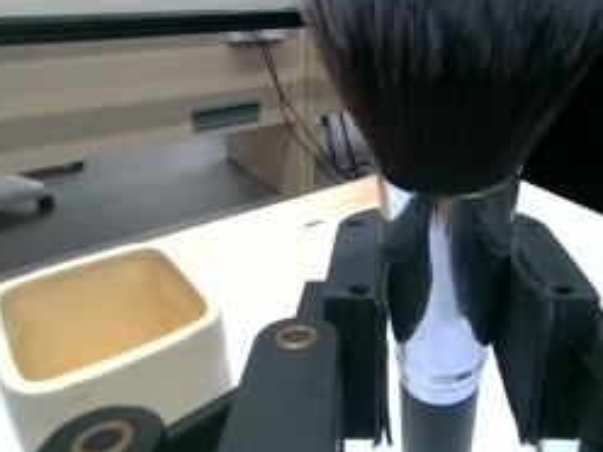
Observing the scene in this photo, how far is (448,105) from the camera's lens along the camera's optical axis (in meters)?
0.066

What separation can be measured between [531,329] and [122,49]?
147.5 cm

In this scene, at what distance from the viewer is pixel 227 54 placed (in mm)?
1537

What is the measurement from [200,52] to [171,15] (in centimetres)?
39.5

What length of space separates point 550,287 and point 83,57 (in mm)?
1462

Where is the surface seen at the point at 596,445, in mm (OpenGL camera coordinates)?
(41, -31, -68)

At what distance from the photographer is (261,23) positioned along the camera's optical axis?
3.919 feet

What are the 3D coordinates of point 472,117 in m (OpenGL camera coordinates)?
(0.022, 0.014, -0.066)

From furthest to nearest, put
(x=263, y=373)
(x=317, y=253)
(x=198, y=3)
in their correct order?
1. (x=198, y=3)
2. (x=317, y=253)
3. (x=263, y=373)

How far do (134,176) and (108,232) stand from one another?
0.425 m

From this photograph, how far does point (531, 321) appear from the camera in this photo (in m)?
0.075

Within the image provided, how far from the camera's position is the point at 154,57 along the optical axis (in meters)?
1.441

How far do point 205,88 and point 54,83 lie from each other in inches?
14.70

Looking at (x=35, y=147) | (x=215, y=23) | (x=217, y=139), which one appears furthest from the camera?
(x=217, y=139)

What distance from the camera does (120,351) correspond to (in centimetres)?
29.6

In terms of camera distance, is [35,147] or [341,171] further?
[341,171]

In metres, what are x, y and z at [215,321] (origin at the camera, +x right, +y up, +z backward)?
(-0.036, -0.041, -0.233)

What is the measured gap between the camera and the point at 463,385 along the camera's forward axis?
99mm

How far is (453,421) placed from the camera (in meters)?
0.108

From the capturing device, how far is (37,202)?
191.1cm

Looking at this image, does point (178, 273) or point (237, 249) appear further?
point (237, 249)

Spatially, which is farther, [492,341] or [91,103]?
[91,103]

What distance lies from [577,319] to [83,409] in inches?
7.60
